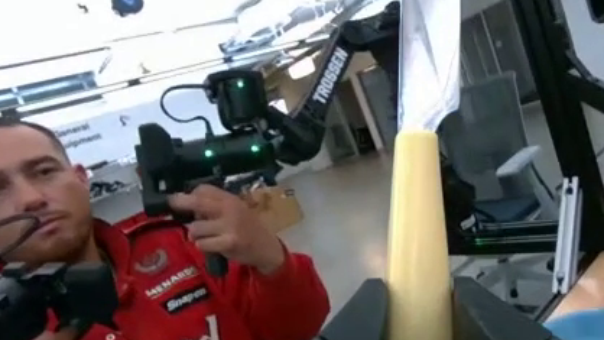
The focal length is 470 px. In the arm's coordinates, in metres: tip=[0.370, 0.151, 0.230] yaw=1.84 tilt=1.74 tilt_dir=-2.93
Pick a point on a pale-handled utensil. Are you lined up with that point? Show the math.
Pale-handled utensil: pixel (419, 287)
Spot straight below the gripper: (414, 297)
Offset right in the image ≈ 0.002 m
Offset up in the image ≈ -0.008 m (as if seen from straight overhead; perspective puts the point's pixel above the landing spot)
Image right, in the arm's axes = (cos(yaw), sin(yaw)) = (cos(1.84), sin(1.84)) = (-0.266, 0.964)
Image up, in the arm's axes = (-sin(yaw), cos(yaw)) = (-0.964, -0.266)
Move = offset right × image right + offset up × image up = 0.002 × (-0.266, 0.964) + (-0.008) × (-0.964, -0.266) = (0.007, 0.004) m
New position = tip + move = (0.370, 0.151) + (0.007, 0.004) = (0.377, 0.155) m
Length of the move = √(0.007² + 0.004²) = 0.008 m
Lined up (within 0.02 m)? 0.008 < 0.02, so yes
